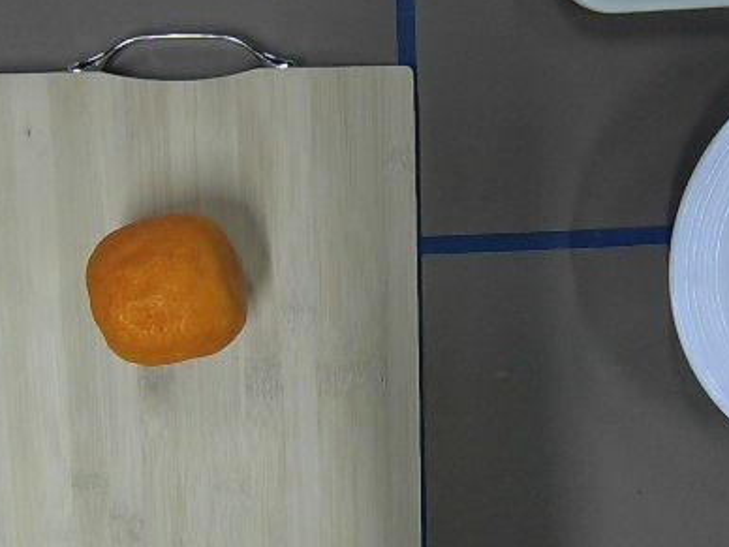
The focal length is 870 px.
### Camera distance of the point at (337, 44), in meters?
0.449 meters

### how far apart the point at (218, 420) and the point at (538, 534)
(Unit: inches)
7.5 inches

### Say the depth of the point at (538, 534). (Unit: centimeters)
49.2 centimeters

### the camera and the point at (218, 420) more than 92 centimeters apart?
no

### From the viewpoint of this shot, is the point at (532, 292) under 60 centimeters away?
yes

